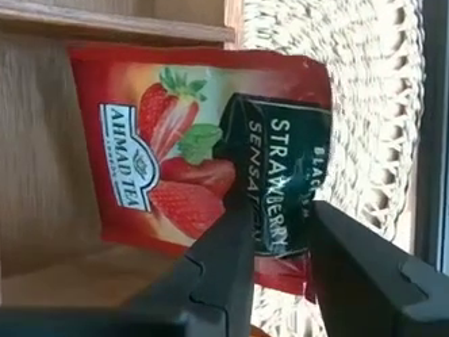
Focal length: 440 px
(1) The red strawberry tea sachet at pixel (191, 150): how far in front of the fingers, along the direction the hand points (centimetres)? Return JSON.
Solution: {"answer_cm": 0.6}
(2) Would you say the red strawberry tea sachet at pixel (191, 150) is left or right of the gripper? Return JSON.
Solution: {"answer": "left"}
